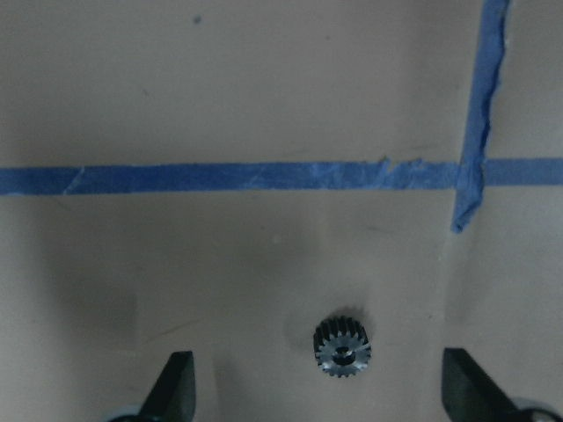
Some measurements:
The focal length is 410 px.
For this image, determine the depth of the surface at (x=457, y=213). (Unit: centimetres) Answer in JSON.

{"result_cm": 15.0}

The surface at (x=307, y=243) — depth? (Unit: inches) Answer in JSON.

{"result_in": 6.0}

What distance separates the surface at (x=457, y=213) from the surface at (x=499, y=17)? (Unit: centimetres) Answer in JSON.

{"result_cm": 6.6}

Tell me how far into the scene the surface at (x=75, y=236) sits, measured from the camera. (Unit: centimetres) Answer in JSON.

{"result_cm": 15.0}

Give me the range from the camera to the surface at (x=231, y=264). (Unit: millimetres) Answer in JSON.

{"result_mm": 155}

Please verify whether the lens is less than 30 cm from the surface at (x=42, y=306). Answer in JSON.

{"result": true}

